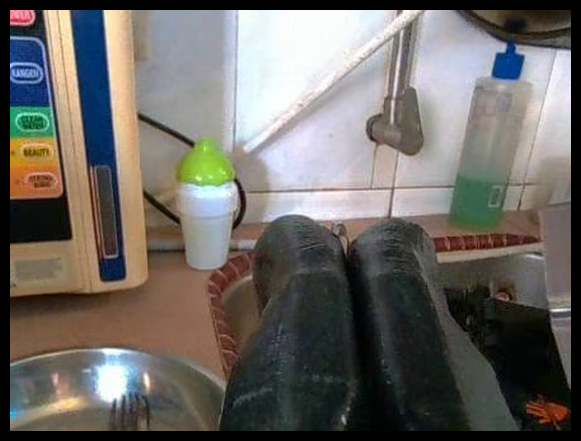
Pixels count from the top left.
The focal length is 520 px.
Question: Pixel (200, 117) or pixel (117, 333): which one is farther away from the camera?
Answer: pixel (200, 117)

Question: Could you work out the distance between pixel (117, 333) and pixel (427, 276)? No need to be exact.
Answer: 326 millimeters

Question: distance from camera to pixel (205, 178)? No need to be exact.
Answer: 423 millimeters

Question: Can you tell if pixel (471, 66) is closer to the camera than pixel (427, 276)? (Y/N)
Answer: N

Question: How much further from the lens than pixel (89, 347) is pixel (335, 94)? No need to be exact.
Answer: 253 millimeters

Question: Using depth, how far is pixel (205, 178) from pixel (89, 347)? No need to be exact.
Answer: 176 millimeters

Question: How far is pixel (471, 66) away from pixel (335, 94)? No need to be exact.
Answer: 172 millimeters

